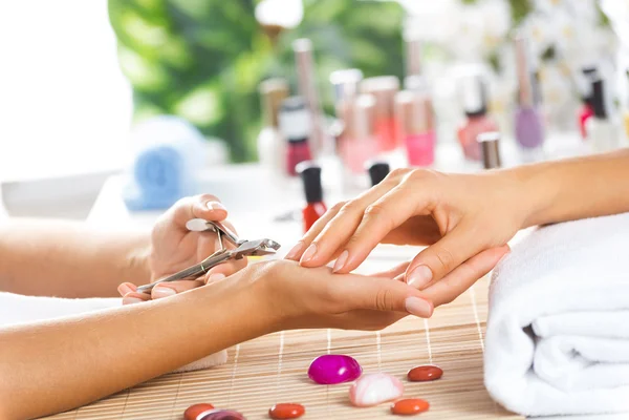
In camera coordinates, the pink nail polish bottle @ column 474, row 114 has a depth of 151 centimeters.
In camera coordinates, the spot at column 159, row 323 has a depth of 101 centimeters.
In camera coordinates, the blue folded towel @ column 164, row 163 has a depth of 148 centimeters.
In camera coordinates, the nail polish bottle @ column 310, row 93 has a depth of 158 centimeters.
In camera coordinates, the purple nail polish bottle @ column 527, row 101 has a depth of 151 centimeters.
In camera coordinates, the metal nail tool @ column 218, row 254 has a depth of 106 centimeters.
